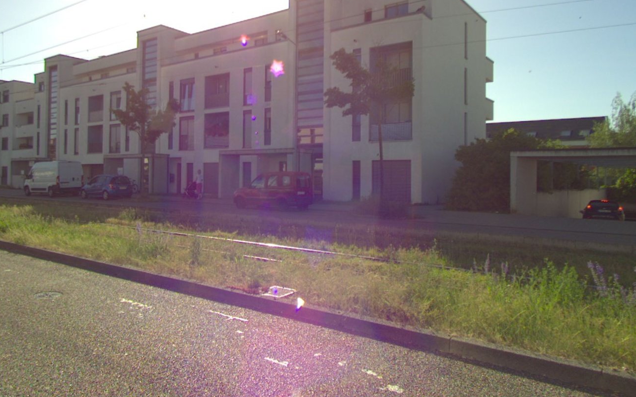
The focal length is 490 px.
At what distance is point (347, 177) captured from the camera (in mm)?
28587

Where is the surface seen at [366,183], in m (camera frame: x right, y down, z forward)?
(2.61, -0.81, 27.96)

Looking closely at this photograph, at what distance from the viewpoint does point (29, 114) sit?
52.6 m

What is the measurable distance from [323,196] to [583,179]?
50.5 feet

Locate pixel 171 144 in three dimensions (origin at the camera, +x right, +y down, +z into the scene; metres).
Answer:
(-11.27, -4.07, 36.71)

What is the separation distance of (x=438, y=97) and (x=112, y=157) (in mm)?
23626

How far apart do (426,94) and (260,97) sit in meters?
10.8

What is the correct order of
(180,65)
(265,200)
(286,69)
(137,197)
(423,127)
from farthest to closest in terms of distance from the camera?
1. (180,65)
2. (137,197)
3. (286,69)
4. (423,127)
5. (265,200)

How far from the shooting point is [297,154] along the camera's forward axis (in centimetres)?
2651

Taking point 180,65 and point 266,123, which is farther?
point 180,65

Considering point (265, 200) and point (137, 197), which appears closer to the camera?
point (265, 200)

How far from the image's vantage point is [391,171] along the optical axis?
27165 millimetres

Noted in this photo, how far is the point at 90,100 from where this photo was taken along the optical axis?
142 ft

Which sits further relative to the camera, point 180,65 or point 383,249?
point 180,65

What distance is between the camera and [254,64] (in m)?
32.1

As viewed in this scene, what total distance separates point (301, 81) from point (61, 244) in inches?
939

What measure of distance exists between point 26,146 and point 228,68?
120 ft

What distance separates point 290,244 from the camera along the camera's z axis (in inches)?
428

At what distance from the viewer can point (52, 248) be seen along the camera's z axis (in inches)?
318

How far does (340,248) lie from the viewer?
34.3 feet

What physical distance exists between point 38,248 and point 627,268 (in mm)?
9802

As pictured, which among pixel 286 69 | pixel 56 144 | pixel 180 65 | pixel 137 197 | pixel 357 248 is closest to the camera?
pixel 357 248

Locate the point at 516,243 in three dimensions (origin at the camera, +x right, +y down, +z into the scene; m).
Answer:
(4.45, 0.96, 11.92)
